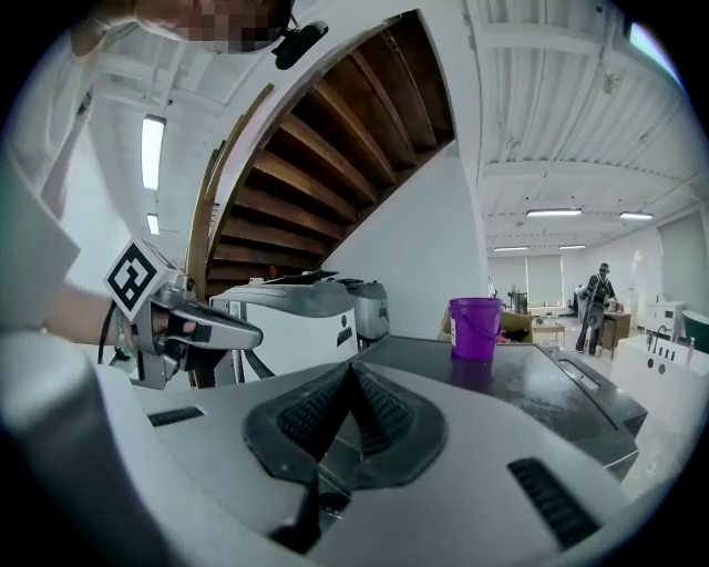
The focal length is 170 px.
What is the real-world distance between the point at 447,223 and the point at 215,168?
211.3 centimetres

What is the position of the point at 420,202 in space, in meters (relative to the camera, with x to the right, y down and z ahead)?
(0.656, -0.787, 1.520)

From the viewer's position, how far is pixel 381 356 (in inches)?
19.72

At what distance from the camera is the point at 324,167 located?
3.648 feet

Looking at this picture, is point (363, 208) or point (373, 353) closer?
point (373, 353)

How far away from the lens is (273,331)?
0.522 metres

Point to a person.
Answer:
[600,291]

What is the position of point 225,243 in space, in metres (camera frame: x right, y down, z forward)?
(-1.129, -0.328, 1.228)

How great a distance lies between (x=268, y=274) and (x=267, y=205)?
0.836 m

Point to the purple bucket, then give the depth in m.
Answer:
(474, 327), 0.406 m

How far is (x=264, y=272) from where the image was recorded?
175.7 cm

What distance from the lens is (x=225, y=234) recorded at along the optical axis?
1064 millimetres

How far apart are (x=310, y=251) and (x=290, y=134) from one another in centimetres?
121.2

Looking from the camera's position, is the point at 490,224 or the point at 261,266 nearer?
the point at 261,266

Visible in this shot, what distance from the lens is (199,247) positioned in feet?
3.538

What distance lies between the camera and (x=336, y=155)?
3.592 ft

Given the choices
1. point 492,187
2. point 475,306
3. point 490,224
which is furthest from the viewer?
point 490,224

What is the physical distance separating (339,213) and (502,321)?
159.5cm

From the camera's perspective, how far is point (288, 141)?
0.826 meters
